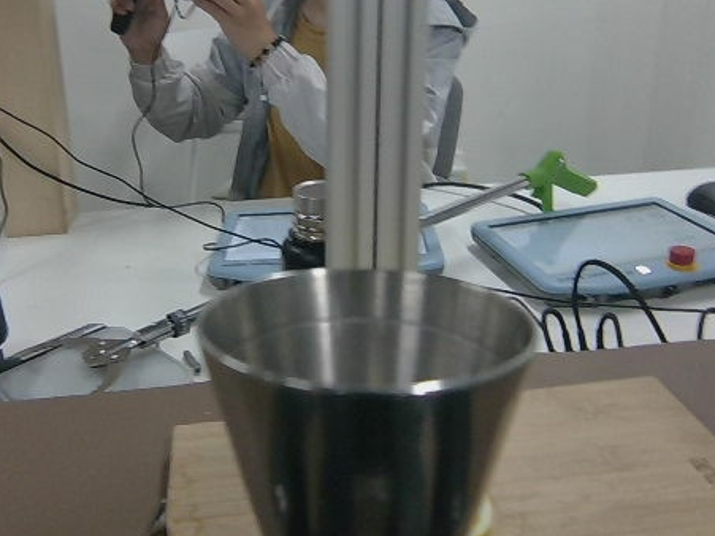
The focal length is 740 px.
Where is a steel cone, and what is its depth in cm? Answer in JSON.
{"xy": [363, 408], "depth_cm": 17.0}
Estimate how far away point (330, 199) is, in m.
0.50
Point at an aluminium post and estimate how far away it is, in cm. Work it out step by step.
Location: (376, 16)
Endpoints: (331, 24), (429, 25)
Apparent span = √((429 - 331)² + (25 - 24)²) = 98 px
Physical span ≈ 6.2 cm
Distance from the camera = focal length · physical span / apparent span = 740 · 6.2 / 98 = 46.8 cm
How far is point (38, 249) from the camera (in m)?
1.08
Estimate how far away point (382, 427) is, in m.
0.17
